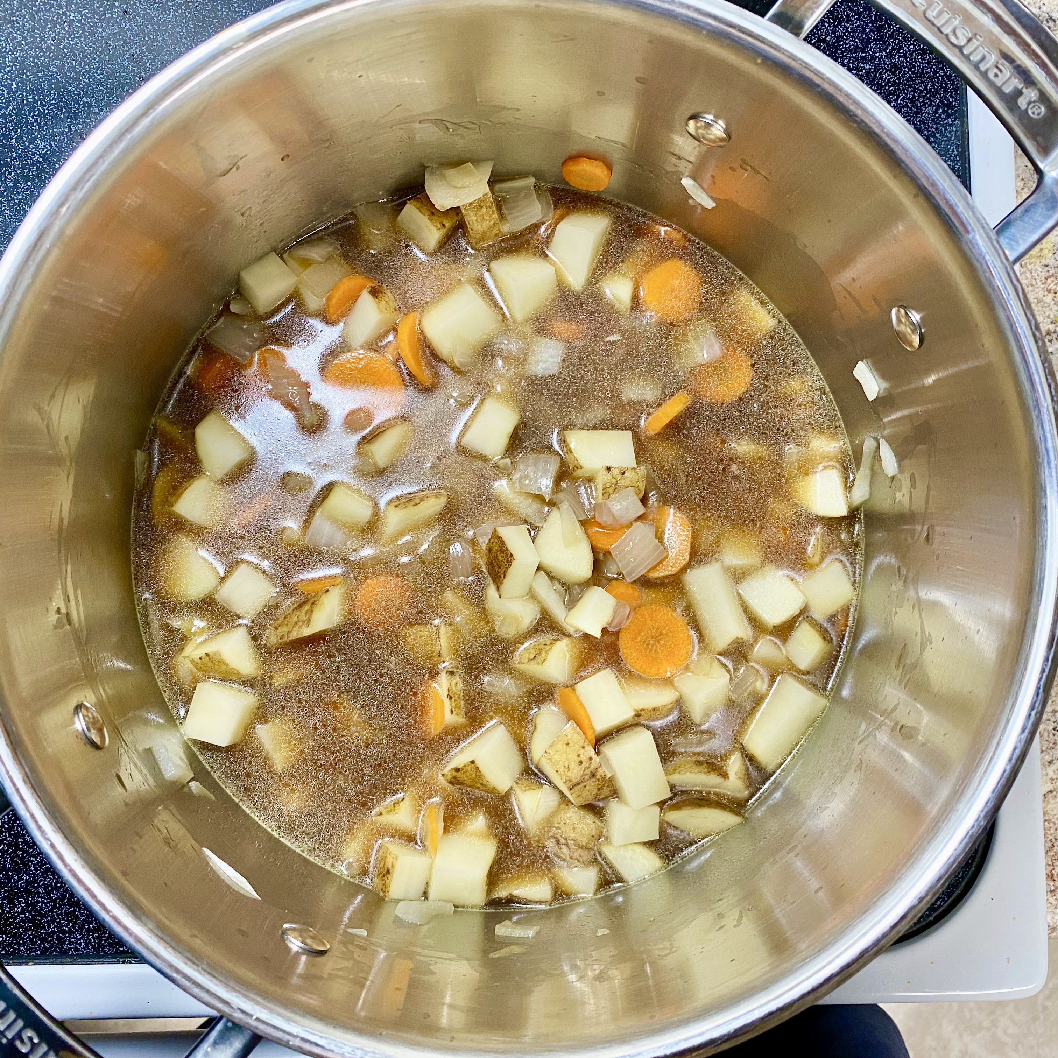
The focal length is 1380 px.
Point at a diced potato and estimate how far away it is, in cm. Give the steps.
Pixel: (782, 721)
Edges: (755, 760), (805, 687)
Apparent span = √((805 − 755)² + (760 − 687)²) = 88 px
True span ≈ 3.0 cm
Depth = focal length × true span ÷ apparent span = 1380 × 3.0 ÷ 88 = 47.0 cm
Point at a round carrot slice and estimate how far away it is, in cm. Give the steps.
Pixel: (672, 541)
Edges: (670, 576), (674, 507)
Apparent span = √((674 − 670)² + (576 − 507)²) = 69 px
True span ≈ 2.3 cm
Depth = focal length × true span ÷ apparent span = 1380 × 2.3 ÷ 69 = 46.0 cm
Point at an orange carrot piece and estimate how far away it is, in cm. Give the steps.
Pixel: (414, 349)
Edges: (403, 315), (428, 387)
Apparent span = √((428 − 403)² + (387 − 315)²) = 76 px
True span ≈ 2.5 cm
Depth = focal length × true span ÷ apparent span = 1380 × 2.5 ÷ 76 = 45.4 cm
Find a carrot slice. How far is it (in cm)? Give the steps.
Pixel: (655, 641)
Edges: (643, 603), (665, 677)
Apparent span = √((665 − 643)² + (677 − 603)²) = 77 px
True span ≈ 2.6 cm
Depth = focal length × true span ÷ apparent span = 1380 × 2.6 ÷ 77 = 46.6 cm
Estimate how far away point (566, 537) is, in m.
0.457
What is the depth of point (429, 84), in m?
0.415
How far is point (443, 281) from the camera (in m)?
0.466
